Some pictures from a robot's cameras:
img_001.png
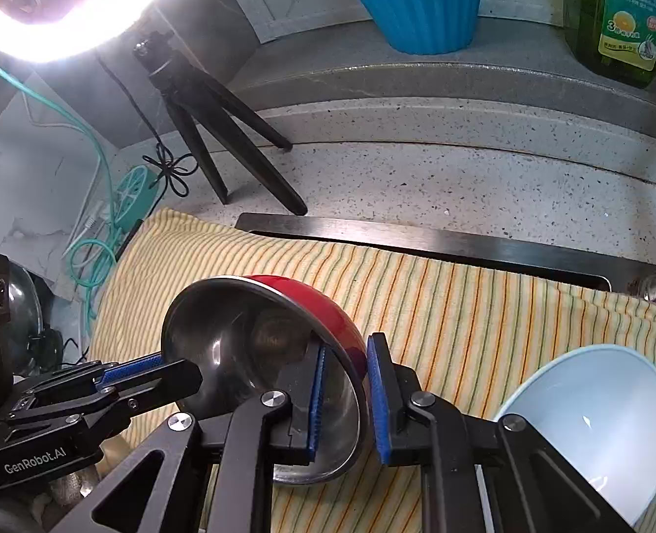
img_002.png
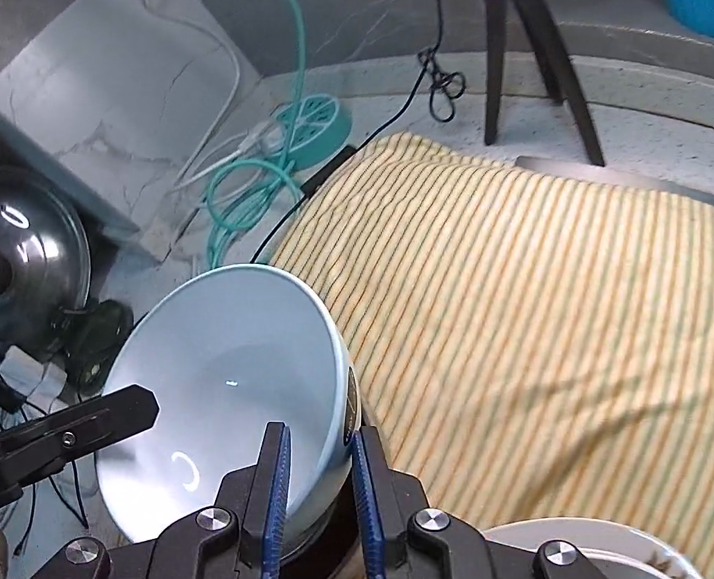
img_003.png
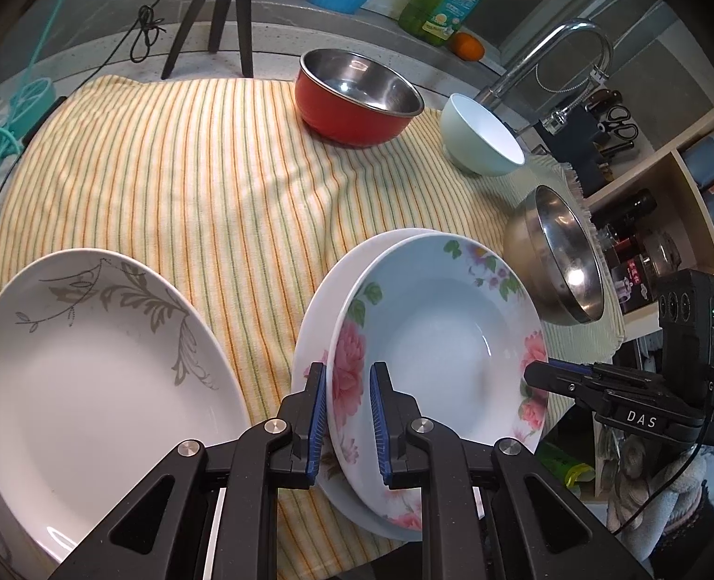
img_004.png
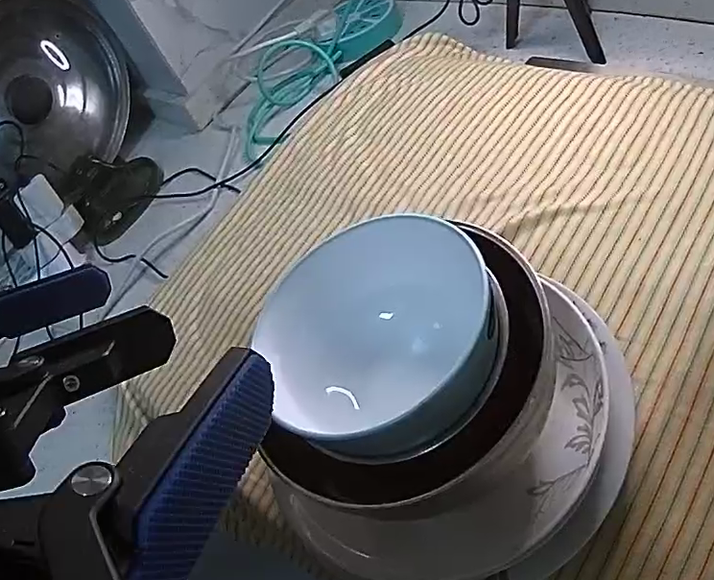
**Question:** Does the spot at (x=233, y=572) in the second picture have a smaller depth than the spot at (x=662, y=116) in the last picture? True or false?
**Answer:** true

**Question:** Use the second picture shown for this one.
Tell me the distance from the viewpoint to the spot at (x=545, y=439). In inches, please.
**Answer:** 8.0 inches

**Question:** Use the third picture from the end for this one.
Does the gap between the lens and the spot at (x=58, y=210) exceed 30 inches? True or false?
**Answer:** false

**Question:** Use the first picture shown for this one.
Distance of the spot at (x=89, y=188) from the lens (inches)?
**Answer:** 16.2 inches

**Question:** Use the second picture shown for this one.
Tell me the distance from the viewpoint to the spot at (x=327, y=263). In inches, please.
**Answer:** 13.4 inches

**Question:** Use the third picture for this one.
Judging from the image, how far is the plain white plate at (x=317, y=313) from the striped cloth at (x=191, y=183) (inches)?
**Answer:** 4.7 inches

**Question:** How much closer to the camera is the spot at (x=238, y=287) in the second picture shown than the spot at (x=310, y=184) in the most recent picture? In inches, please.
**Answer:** 14.3 inches

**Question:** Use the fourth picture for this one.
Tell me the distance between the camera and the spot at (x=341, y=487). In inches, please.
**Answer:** 9.3 inches

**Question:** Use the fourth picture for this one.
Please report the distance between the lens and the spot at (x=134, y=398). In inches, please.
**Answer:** 19.9 inches

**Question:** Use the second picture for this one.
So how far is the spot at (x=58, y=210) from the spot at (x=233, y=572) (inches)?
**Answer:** 24.4 inches

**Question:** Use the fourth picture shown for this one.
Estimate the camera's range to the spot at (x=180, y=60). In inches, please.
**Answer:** 27.7 inches

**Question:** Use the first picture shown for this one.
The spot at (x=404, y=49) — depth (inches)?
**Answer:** 8.1 inches

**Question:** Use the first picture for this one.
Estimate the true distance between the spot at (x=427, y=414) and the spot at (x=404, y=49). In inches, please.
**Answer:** 10.4 inches

